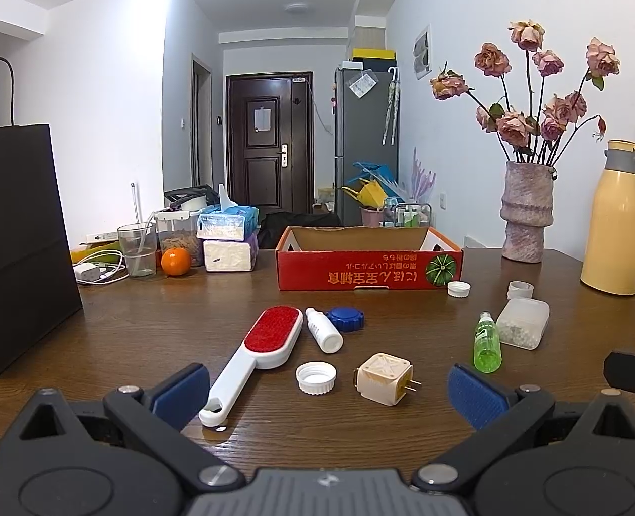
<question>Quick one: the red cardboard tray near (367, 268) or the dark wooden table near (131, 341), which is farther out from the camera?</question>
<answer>The red cardboard tray</answer>
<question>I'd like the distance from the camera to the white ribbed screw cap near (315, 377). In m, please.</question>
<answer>0.37m</answer>
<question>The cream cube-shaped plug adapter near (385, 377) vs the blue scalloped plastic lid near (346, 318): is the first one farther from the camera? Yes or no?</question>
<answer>No</answer>
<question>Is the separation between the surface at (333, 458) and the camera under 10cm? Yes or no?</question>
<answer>No</answer>
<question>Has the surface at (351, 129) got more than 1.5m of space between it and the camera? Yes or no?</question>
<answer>Yes</answer>
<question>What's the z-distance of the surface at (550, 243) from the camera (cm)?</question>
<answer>109cm</answer>
